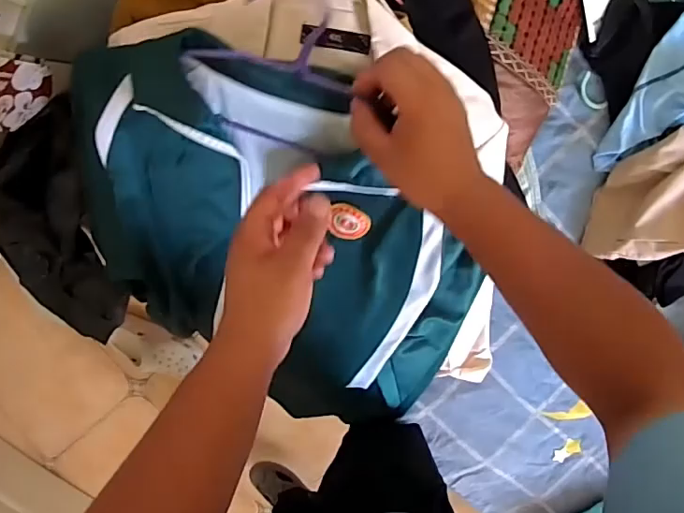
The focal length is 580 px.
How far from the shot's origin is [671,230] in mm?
732

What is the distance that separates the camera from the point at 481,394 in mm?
874

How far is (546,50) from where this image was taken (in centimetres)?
65.6

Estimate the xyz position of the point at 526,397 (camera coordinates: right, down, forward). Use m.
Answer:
(0.290, 0.230, 0.867)

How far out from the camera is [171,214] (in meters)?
0.63

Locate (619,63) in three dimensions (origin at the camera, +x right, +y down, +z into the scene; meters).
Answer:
(0.405, -0.263, 0.730)

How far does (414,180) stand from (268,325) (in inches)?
5.97

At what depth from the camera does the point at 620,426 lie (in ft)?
1.20

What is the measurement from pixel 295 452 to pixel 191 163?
3.478 ft

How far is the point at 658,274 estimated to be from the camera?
31.21 inches

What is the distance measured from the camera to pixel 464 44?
592 mm

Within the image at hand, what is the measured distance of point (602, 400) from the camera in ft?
1.24

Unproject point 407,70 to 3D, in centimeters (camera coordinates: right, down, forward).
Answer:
(5.2, -14.3, 42.9)

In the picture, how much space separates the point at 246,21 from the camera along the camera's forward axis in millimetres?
525

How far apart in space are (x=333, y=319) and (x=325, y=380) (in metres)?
0.13
